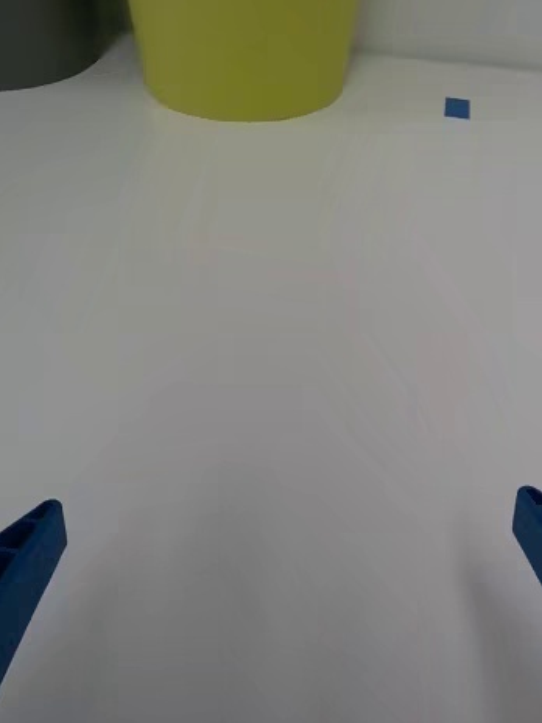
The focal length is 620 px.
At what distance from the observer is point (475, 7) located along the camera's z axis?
19.86 inches

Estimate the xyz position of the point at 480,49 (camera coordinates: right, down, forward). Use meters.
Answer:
(0.187, -0.279, 0.528)

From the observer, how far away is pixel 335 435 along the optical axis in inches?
9.24

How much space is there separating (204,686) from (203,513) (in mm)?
54

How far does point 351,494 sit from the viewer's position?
0.709 feet

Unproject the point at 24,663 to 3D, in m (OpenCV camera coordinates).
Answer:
(-0.069, 0.084, 0.175)

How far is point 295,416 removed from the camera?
0.24m

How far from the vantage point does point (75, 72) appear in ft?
1.59

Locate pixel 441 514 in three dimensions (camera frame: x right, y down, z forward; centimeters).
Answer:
(5.9, 5.3, 21.1)

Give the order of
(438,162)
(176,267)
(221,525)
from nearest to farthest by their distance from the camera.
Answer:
(221,525) → (176,267) → (438,162)

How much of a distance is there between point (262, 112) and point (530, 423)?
0.30 m

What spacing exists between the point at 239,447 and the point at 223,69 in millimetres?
289

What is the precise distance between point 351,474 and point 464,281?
13.6 centimetres

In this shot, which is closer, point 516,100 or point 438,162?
point 438,162

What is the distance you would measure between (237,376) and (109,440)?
0.06 metres

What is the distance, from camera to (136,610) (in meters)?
0.19

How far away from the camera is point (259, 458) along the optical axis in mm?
226

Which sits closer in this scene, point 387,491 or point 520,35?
point 387,491

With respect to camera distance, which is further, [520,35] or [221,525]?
[520,35]

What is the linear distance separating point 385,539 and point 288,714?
0.06 metres

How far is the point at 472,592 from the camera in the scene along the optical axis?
192 mm

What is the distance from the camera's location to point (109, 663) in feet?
0.57

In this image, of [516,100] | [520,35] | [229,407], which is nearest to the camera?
[229,407]
